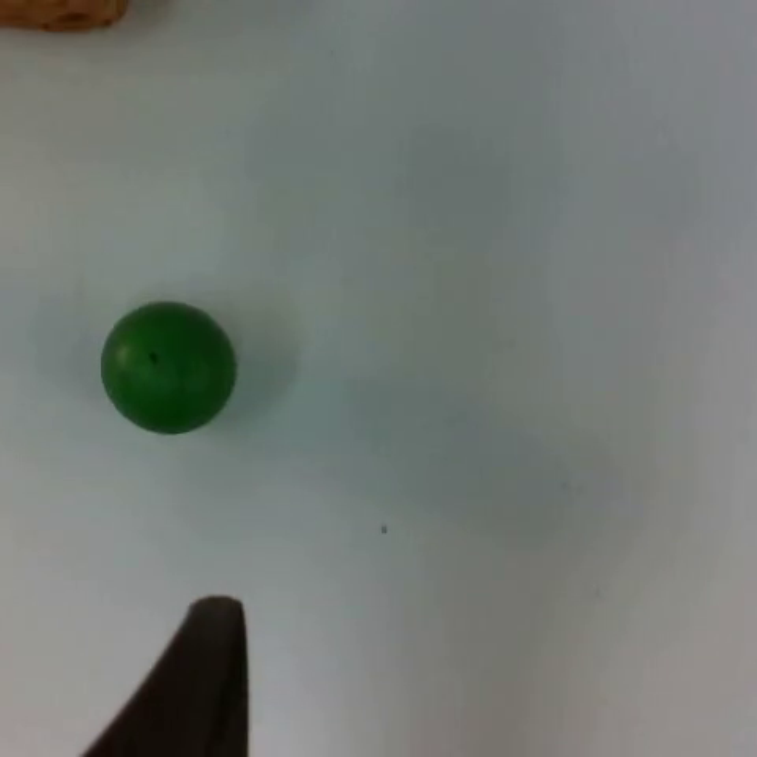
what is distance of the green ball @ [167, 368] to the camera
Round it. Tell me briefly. Along the camera's viewing axis, the green ball @ [167, 368] is 31 cm out.
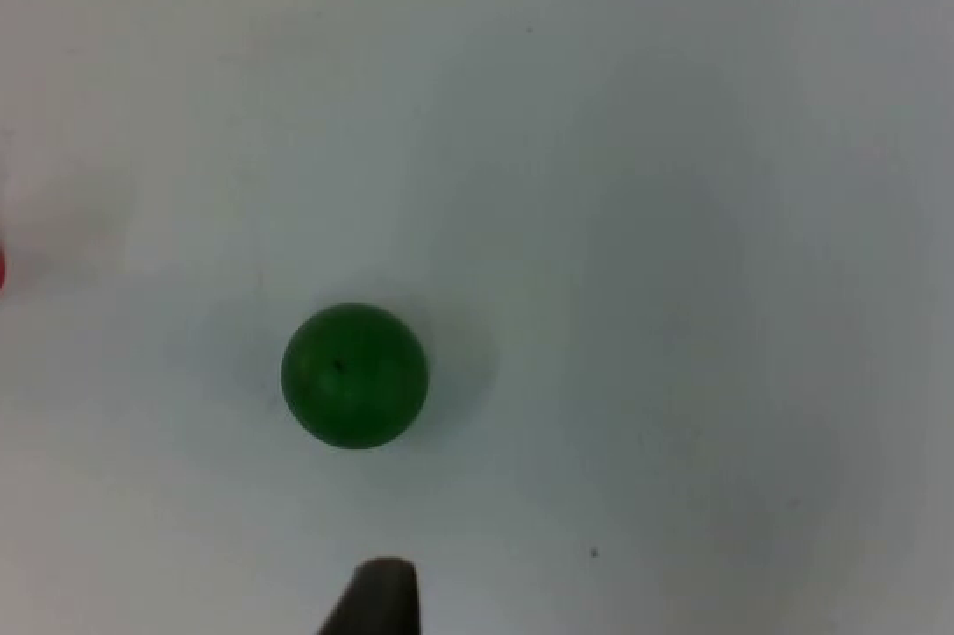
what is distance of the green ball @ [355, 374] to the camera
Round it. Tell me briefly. Along the camera's viewing axis, the green ball @ [355, 374] is 31 cm out.
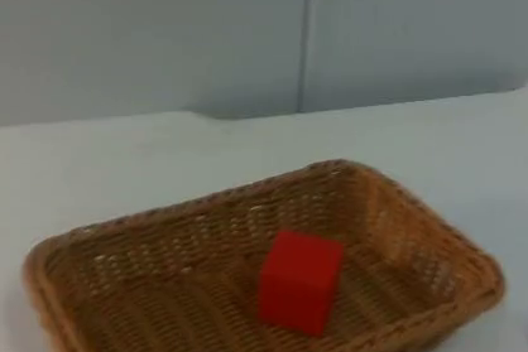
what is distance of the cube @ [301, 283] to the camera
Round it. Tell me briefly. Along the camera's viewing axis, the cube @ [301, 283] is 52 cm out.
